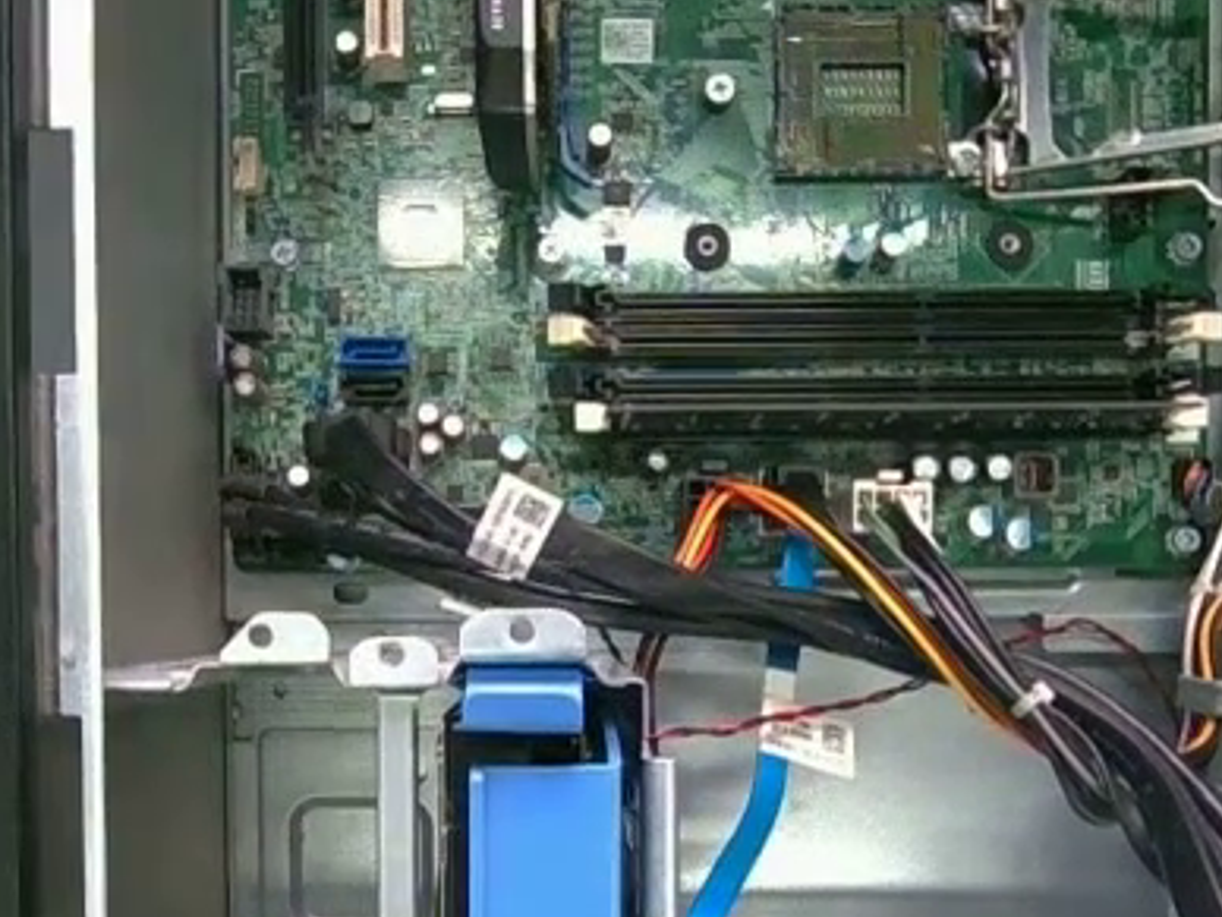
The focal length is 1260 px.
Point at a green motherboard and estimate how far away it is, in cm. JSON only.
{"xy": [741, 209], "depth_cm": 31.1}
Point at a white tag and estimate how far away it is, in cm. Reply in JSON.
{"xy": [518, 524], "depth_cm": 24.2}
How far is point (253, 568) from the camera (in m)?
0.316
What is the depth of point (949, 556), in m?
0.312
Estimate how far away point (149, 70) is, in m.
0.252
